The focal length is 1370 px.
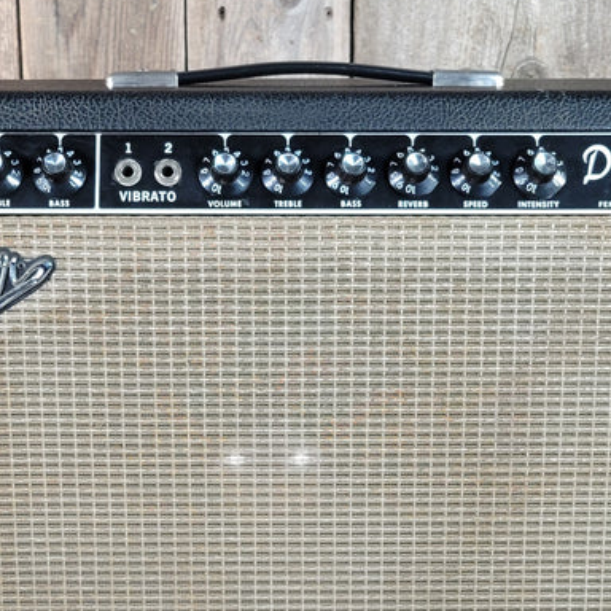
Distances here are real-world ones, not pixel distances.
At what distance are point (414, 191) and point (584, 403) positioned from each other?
0.17 m

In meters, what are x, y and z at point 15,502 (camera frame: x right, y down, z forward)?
(-0.18, 0.12, 0.86)

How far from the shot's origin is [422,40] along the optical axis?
1.36 meters

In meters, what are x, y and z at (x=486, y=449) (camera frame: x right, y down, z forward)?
(0.11, 0.09, 0.86)

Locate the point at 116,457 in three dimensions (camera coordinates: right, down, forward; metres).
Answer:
(-0.12, 0.09, 0.85)

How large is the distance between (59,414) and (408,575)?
0.24 m

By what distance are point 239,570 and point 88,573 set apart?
0.32 feet

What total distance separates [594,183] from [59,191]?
322mm

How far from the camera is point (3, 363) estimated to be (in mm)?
838

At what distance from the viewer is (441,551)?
867 millimetres

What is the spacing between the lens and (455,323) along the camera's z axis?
0.84m

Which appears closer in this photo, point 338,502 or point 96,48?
point 338,502

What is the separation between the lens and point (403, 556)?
0.87 metres

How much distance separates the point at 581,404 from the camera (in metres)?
0.85

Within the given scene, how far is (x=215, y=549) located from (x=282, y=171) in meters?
0.24

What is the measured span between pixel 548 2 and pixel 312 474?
675mm

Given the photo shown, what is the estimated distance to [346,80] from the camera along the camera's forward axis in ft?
4.26

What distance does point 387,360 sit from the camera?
33.3 inches

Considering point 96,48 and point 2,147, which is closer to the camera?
point 2,147

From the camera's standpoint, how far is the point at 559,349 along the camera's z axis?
33.3 inches

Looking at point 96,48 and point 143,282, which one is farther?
point 96,48
